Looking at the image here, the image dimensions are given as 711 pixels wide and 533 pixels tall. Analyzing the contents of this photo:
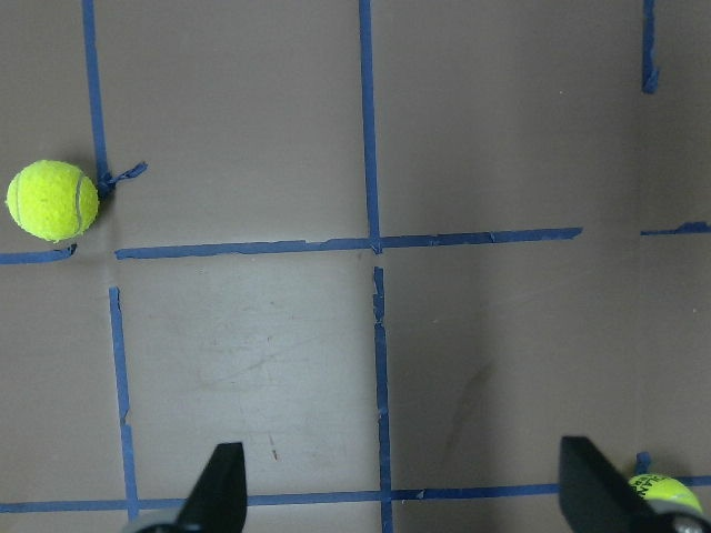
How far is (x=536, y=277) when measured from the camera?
0.465 metres

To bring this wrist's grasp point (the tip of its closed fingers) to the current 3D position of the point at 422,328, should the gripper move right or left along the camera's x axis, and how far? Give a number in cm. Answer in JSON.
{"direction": "right", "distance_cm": 4.5}

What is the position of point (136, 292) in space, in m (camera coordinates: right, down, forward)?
(-0.205, 0.025, 0.469)

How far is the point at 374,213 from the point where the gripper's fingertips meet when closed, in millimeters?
318

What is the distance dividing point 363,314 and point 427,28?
0.845 ft

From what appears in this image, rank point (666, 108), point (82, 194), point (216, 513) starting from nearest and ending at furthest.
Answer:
point (216, 513), point (82, 194), point (666, 108)

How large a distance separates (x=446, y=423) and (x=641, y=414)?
18.2 cm

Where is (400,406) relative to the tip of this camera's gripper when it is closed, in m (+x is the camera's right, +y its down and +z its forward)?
(0.026, 0.073, 0.318)

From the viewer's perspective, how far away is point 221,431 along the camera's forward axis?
0.482 metres

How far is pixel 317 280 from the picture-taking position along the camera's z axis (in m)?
0.467

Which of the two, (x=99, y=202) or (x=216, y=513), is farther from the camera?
(x=99, y=202)

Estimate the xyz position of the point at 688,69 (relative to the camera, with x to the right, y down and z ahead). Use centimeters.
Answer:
(28.6, -17.1, 44.6)

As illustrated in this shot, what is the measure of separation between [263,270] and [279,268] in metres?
0.014

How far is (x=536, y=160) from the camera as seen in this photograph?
1.492 feet

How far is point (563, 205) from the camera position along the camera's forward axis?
459 mm

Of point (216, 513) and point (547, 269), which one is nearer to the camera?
point (216, 513)

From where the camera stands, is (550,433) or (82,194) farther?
(550,433)

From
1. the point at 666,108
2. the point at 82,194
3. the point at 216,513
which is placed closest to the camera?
the point at 216,513

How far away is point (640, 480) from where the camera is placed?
45.6cm

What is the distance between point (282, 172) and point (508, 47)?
225mm

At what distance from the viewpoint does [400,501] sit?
1.601 ft

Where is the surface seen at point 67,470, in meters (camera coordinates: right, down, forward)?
(-0.279, 0.195, 0.487)

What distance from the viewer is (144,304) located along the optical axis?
0.470m

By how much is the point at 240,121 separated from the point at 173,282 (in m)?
0.157

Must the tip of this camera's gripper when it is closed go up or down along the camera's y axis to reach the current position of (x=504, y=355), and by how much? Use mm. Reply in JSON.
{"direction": "down", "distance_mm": 25}

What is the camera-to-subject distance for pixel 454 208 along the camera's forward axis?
1.508 feet

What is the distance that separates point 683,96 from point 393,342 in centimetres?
33.6
